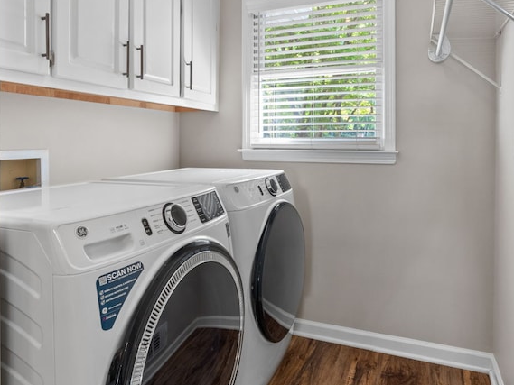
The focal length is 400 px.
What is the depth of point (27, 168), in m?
1.649
